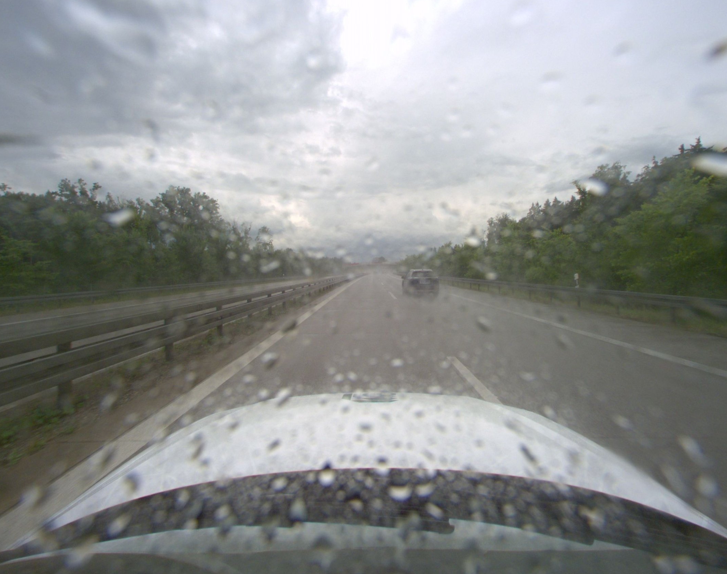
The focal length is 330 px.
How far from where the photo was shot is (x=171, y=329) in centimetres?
540

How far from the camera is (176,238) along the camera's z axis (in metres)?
34.2

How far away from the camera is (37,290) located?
64.0 feet

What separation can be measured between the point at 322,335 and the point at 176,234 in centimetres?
3276

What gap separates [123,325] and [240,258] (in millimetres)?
47853

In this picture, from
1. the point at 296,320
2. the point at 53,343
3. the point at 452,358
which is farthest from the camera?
the point at 296,320

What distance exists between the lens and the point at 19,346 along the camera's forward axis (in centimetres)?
333

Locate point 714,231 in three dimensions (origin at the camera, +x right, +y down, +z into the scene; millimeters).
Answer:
(11847, -1872, 11042)

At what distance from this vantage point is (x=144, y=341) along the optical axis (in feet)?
15.9

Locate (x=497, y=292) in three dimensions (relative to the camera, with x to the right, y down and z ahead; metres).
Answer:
(8.90, 0.30, 22.02)

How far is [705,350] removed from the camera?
597cm

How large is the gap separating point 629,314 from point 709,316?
181 centimetres

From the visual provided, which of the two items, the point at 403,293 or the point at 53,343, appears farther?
the point at 403,293

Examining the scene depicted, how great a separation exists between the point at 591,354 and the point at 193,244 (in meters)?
37.4

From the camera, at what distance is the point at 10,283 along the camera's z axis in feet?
60.7

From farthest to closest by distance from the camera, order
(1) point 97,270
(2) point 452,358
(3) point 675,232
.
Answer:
(1) point 97,270
(3) point 675,232
(2) point 452,358

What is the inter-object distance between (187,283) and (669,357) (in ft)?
125

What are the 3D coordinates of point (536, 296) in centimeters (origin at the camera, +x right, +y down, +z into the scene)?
(915, 44, 1747)

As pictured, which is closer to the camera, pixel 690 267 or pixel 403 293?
pixel 690 267

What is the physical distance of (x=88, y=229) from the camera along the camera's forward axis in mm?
21897

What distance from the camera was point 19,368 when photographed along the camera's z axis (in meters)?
3.74

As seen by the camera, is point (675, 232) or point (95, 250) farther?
point (95, 250)

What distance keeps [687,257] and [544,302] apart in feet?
16.2
